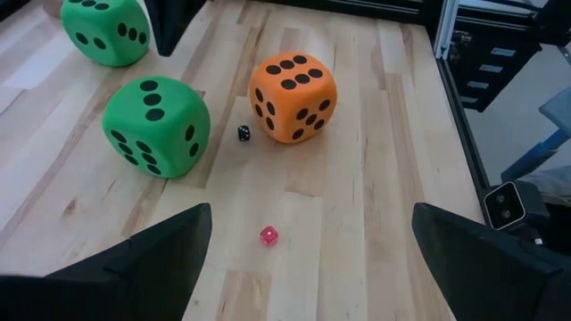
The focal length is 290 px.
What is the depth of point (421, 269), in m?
0.287
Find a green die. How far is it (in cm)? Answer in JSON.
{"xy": [155, 115], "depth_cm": 26.3}
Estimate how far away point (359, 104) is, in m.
0.421
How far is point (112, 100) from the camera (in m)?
0.271
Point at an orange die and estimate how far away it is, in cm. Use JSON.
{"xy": [292, 83], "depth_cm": 31.1}
